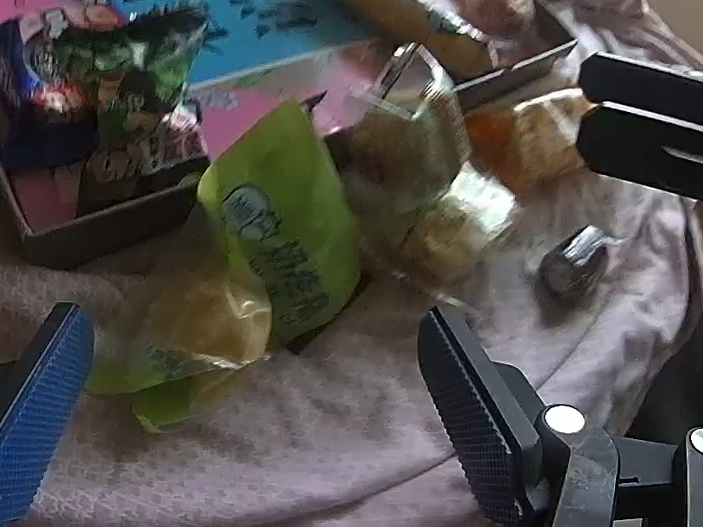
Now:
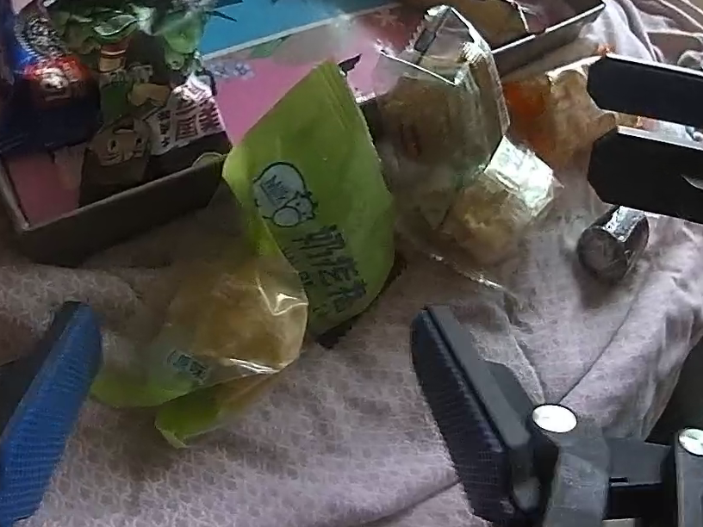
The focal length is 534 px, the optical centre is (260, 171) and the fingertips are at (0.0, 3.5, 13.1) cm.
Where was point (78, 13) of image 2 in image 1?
[81, 47]
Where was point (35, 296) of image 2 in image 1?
[35, 294]
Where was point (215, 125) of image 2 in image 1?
[199, 150]
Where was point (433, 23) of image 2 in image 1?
[400, 61]
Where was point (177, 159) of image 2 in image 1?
[164, 179]
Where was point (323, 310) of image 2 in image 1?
[289, 318]
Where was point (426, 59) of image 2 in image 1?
[391, 95]
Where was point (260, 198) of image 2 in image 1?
[228, 216]
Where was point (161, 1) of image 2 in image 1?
[154, 38]
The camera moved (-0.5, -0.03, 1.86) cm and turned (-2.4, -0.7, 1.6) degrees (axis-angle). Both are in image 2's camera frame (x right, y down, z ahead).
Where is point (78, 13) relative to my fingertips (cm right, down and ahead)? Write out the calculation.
Match in image 1: (81, 47)
Lens distortion: too large to triangulate
Depth ≈ 12.8 cm
Right of the camera ≈ -4.7 cm
Down from the camera ≈ -4.1 cm
From the fingertips = (right, down, depth) − fingertips = (-4.7, -4.1, 12.8) − (0.0, 3.5, 13.1) = (-4.7, -7.6, -0.3) cm
If I closed now, would that point be between the fingertips? no
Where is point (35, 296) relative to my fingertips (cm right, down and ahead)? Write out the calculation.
Match in image 1: (35, 294)
Lens distortion: significant, but it mostly cancels in the depth
With the camera's turn undone = (35, 294) rotated by (2.4, 0.7, -1.6) degrees = (48, 276)
Shift in y = 276 − 296 = -20 px
Pixels from centre = 276 − 171 = 105 px
Depth = (focal length × move down − pixels from centre × move ahead) / shift = (534 × (-0.03) − 105 × 1.86) / (-20) = (-16.02 − 195.3) / (-20) = -211.32 / (-20) = 10.6 cm
Right of the camera ≈ -4.9 cm
Down from the camera ≈ 2.7 cm
From the fingertips = (right, down, depth) − fingertips = (-4.9, 2.7, 10.6) − (0.0, 3.5, 13.1) = (-4.9, -0.8, -2.5) cm
If I closed now, would that point be between the fingertips? maybe
